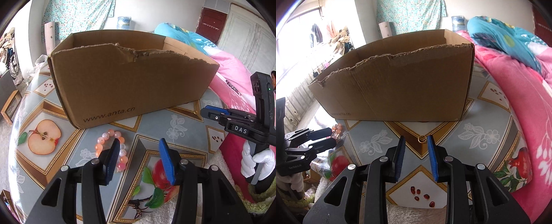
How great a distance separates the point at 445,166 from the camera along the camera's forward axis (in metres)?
0.067

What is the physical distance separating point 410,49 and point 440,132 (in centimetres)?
25.1

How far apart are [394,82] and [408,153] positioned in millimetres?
107

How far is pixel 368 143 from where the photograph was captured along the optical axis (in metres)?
0.178

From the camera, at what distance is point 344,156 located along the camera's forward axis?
161 mm

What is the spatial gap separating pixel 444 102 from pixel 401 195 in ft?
0.466

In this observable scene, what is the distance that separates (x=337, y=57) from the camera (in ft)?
4.046

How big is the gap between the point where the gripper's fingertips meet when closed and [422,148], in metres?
0.036

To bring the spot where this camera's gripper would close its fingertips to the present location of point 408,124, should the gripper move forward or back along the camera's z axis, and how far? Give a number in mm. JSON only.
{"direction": "forward", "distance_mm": 64}

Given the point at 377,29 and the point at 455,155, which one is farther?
the point at 377,29

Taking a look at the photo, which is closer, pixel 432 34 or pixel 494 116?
pixel 494 116

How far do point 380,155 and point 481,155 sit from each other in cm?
16.0

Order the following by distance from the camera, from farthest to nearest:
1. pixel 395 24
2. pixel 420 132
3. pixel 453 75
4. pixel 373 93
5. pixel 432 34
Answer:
pixel 395 24
pixel 432 34
pixel 420 132
pixel 373 93
pixel 453 75

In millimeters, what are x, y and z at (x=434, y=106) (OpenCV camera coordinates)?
(25, -9, 149)

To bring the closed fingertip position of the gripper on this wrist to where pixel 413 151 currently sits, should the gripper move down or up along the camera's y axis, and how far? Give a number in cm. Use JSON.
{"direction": "down", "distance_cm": 2.4}

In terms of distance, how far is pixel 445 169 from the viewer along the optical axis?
0.065m

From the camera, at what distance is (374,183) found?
47mm

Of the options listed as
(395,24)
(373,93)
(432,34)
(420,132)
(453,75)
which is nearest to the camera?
(453,75)

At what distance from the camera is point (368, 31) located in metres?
1.321

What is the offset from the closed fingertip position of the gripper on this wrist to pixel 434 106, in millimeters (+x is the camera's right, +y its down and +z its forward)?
(24, -46, 19)

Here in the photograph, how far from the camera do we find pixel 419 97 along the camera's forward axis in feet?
0.452

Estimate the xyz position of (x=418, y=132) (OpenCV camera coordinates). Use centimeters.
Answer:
(0.2, 3.3, 17.9)

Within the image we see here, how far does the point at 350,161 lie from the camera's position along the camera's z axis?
0.154 m

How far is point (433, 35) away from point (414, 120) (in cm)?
23.4

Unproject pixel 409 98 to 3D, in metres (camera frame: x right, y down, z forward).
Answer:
(-0.009, -0.019, 0.141)

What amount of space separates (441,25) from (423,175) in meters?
2.209

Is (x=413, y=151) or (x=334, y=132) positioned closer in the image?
(x=413, y=151)
